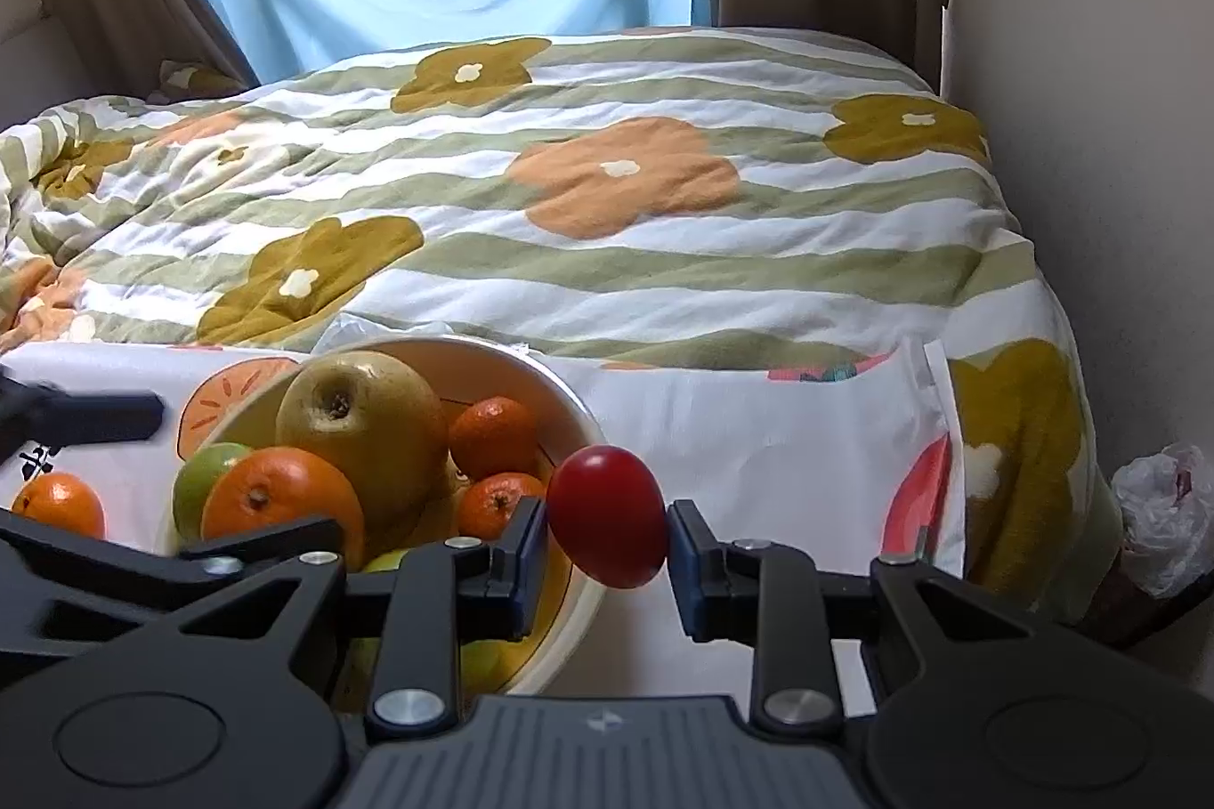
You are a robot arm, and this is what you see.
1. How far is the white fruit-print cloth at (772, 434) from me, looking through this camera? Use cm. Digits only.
28.5
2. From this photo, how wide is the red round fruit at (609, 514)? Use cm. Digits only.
2.4
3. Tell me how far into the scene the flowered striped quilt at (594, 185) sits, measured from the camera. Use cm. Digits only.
78.2
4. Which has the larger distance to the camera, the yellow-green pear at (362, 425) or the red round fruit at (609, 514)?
yellow-green pear
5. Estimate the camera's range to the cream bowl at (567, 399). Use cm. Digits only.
26.7
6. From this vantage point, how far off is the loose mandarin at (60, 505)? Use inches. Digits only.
9.5
